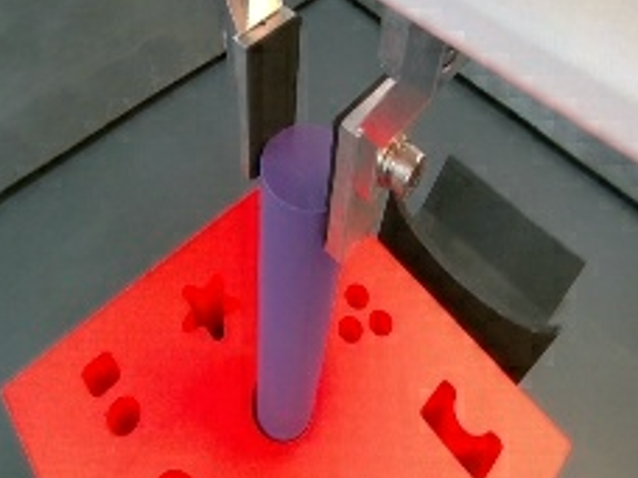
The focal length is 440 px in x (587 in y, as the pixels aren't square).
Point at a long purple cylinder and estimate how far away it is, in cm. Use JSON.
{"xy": [298, 278], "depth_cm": 15.6}
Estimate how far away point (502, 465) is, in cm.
23.9
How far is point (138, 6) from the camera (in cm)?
41.2
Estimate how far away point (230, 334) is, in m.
0.266
